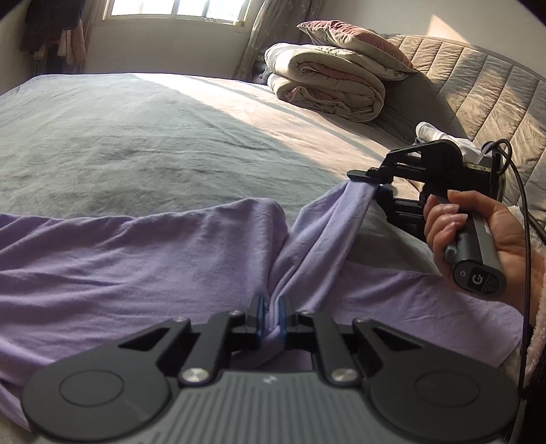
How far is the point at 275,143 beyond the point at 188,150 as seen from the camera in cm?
12.0

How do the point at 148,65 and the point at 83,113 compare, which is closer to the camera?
point at 83,113

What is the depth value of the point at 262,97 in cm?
89.8

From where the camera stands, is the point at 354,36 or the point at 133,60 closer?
point at 354,36

